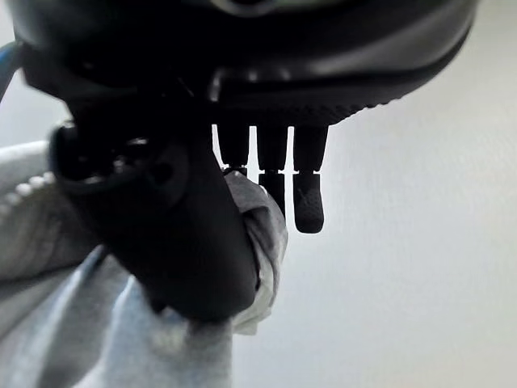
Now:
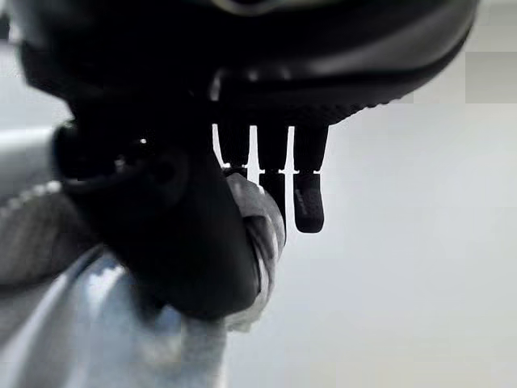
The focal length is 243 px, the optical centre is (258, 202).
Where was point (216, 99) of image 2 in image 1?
on the gripper
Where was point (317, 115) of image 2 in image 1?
on the gripper
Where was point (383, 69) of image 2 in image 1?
on the gripper
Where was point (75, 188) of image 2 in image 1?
on the gripper
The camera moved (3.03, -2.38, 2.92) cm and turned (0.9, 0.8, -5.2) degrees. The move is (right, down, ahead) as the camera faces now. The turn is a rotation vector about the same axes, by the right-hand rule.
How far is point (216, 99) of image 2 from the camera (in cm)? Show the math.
In image 1: it moves with the camera, so can't triangulate
Estimated depth ≈ 5.0 cm
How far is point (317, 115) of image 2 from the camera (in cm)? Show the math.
In image 1: it moves with the camera, so can't triangulate
Estimated depth ≈ 7.2 cm
